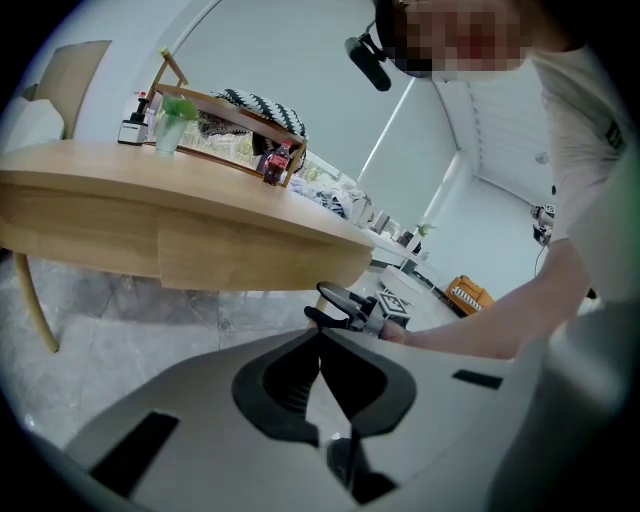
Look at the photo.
1. Need the camera-distance difference: the spot at (416, 214) minus the spot at (287, 119). No need to be exact. Reply in plain English.
It's 5 feet deeper.
2. Given the spot at (380, 213) and the spot at (302, 173), return the one closer to the camera. Reply in plain English.
The spot at (302, 173).
3. From this vantage point, how far off is the spot at (379, 158)? No need to be exact. Reply in plain English.
Maybe 4 feet.
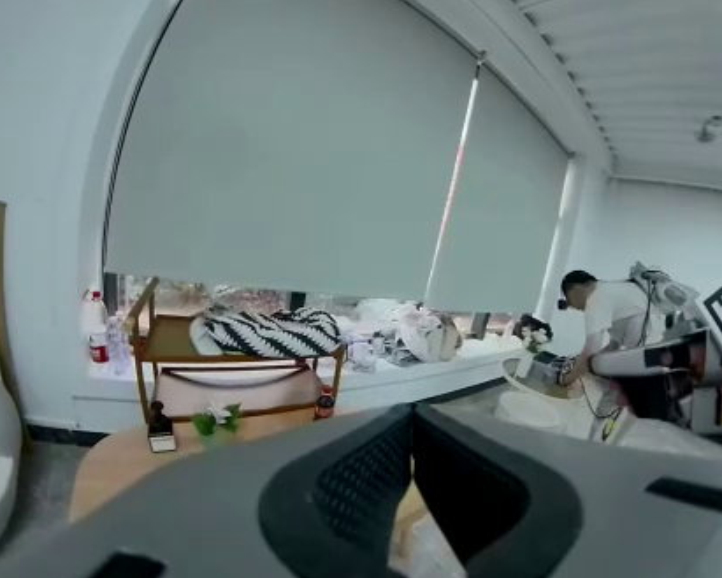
4. Need the camera-distance difference: the spot at (485, 376) minus the spot at (202, 345). No need to be exact. Reply in plain English.
It's 4 feet deeper.
5. Given the spot at (429, 375) and the spot at (490, 303), return the one closer to the camera. Reply in plain English.
The spot at (429, 375).
6. From this vantage point, how far off is the spot at (555, 223)? No need to be exact. Reply in plain English.
Maybe 8 feet.
